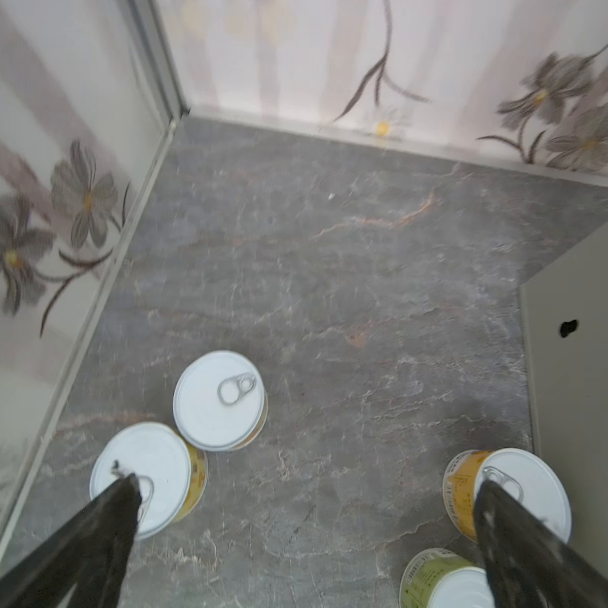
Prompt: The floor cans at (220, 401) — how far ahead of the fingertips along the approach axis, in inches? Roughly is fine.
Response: The floor cans at (220, 401): 6 in.

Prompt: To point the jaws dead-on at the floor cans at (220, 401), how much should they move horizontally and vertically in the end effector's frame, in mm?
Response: Move 67 mm left and 111 mm down.

